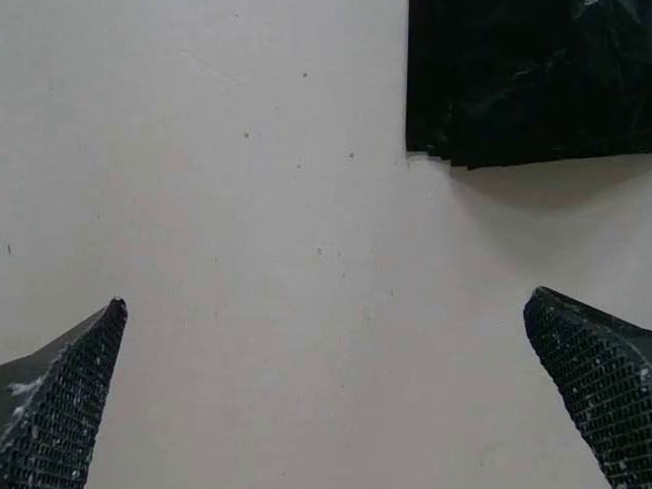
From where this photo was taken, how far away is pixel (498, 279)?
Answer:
54.4 centimetres
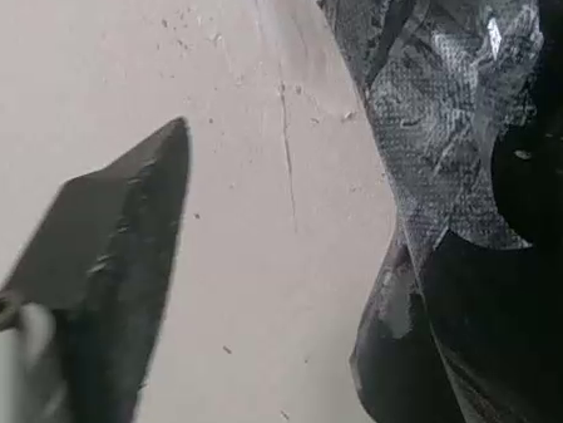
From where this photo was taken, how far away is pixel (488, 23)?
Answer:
11.4 centimetres
